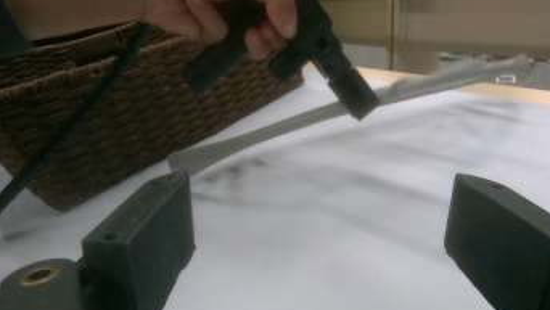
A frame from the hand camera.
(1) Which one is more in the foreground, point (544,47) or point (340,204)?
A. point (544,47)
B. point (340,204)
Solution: B
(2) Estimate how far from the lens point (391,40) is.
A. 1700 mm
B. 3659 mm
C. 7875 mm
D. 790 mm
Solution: A
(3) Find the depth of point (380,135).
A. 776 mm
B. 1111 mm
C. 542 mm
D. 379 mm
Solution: D
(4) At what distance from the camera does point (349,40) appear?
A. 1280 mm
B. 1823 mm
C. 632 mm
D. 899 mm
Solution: B
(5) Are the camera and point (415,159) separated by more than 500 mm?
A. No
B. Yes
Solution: A
